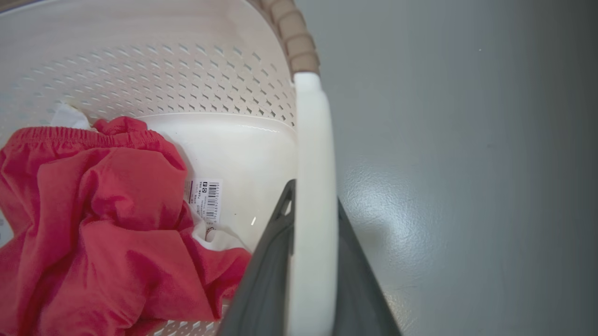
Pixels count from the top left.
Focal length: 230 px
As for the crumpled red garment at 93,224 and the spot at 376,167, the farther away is the spot at 376,167.
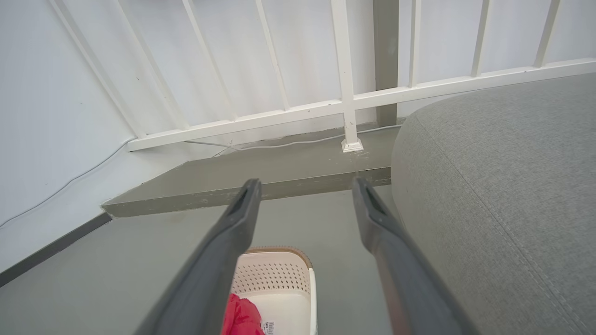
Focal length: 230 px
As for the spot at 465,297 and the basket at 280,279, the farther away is the basket at 280,279.
